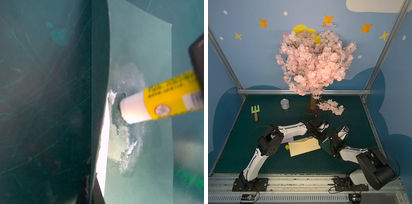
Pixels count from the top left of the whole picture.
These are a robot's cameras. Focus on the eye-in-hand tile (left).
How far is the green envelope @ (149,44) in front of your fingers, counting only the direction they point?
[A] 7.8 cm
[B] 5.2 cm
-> A
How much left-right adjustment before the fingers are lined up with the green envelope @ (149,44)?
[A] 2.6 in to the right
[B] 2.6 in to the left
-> A
